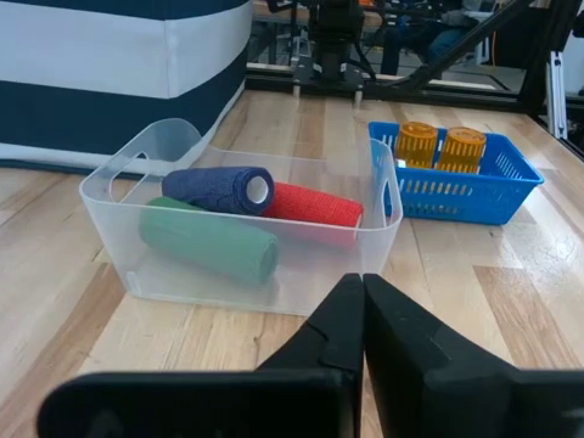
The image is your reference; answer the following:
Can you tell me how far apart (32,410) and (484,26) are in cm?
71.8

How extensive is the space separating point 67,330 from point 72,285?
0.139ft

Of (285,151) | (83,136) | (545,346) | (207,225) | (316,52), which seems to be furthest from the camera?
(316,52)

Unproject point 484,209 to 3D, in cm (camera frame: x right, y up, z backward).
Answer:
(18.1, 0.9, -35.4)

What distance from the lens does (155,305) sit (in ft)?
0.908

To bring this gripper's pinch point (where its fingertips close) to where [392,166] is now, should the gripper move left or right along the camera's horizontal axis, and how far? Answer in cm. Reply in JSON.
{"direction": "right", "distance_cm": 5.3}

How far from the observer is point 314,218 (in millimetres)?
317

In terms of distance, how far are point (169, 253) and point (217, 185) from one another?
0.069 metres

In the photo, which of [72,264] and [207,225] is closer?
[207,225]

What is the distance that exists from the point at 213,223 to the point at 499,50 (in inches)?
26.43

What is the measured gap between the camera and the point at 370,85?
0.685 metres

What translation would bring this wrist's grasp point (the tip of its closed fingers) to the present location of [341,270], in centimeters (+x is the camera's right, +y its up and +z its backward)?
(0.9, -1.1, -12.9)

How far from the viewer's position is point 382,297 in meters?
0.087

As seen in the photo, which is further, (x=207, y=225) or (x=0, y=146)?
(x=0, y=146)

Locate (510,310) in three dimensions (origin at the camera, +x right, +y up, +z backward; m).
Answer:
(0.163, -0.069, -0.278)

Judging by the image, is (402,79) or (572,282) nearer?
(572,282)

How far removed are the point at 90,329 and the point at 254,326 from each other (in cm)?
10.2

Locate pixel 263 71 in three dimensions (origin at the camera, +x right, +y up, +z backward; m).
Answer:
(-0.051, 0.272, -0.734)

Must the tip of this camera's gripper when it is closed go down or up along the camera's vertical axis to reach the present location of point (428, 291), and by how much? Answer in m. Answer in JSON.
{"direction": "down", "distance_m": 0.035}

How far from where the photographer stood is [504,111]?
0.679 meters

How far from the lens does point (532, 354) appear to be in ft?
0.806

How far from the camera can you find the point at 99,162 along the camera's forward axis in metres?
0.414

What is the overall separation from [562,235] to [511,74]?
1.550ft

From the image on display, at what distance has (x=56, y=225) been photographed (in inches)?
13.82

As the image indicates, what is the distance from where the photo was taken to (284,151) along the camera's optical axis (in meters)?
0.495

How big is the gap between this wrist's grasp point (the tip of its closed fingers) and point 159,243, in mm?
167

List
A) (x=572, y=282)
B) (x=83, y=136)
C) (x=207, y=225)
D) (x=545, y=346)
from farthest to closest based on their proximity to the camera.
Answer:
1. (x=83, y=136)
2. (x=572, y=282)
3. (x=545, y=346)
4. (x=207, y=225)
